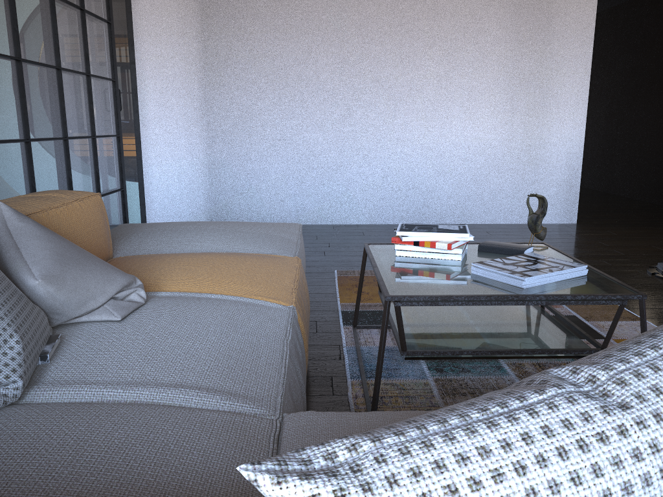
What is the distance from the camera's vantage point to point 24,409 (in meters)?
1.00

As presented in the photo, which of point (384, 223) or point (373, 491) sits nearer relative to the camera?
point (373, 491)

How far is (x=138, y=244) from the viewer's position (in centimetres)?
250

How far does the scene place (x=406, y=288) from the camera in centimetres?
172

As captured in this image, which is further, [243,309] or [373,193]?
[373,193]

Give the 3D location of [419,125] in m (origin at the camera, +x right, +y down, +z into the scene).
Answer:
(0.78, -1.13, 5.09)

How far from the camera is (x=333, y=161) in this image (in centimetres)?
514

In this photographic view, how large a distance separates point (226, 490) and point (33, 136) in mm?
2592

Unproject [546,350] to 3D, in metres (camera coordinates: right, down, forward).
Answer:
(0.65, 0.30, 1.74)

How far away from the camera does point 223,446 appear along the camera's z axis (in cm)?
93

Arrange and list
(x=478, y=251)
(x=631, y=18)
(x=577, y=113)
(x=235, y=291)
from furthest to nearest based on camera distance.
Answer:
(x=631, y=18) → (x=577, y=113) → (x=478, y=251) → (x=235, y=291)

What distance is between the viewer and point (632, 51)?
7.11 meters

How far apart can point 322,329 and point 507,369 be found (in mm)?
816

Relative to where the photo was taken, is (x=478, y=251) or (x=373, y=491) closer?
(x=373, y=491)

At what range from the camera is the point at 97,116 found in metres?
3.67

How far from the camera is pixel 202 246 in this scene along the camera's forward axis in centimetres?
249

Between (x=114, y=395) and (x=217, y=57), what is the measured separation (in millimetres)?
4359

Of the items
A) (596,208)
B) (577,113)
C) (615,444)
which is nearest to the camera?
(615,444)

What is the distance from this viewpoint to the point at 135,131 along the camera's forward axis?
505 centimetres

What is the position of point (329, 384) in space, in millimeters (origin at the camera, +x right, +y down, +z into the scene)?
(-6, 464, 2009)

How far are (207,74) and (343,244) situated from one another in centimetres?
197

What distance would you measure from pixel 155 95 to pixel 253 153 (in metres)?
0.97

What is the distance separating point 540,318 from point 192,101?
3835mm
